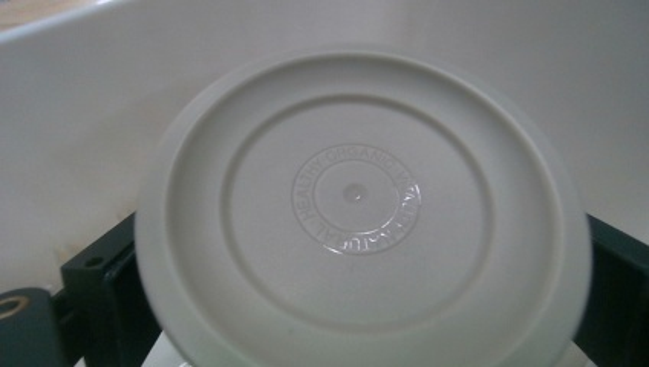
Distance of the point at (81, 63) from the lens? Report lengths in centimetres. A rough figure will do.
about 9 centimetres

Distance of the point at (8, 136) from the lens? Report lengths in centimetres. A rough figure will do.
about 9 centimetres

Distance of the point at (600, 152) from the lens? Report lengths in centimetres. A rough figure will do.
about 16 centimetres

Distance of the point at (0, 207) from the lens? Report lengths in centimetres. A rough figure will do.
about 10 centimetres

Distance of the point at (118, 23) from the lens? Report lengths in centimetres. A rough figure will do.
about 9 centimetres

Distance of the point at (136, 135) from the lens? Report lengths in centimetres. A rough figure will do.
about 12 centimetres

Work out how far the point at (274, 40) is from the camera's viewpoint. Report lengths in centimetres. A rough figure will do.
about 13 centimetres

